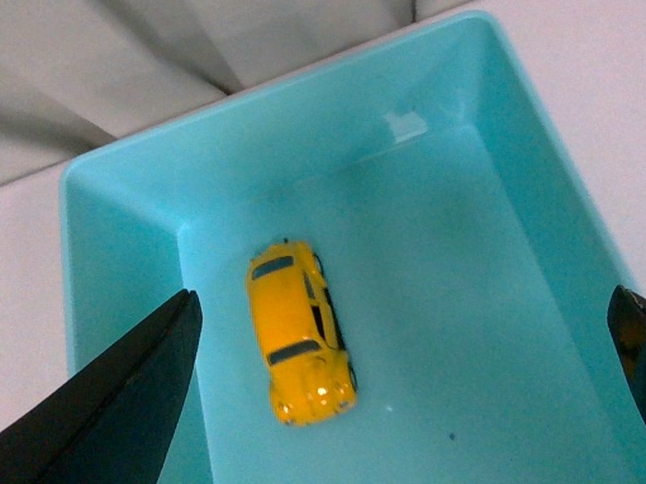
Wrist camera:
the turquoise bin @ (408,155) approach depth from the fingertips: 22.9 cm
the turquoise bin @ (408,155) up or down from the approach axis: down
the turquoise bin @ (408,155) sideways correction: 3.1 cm to the right
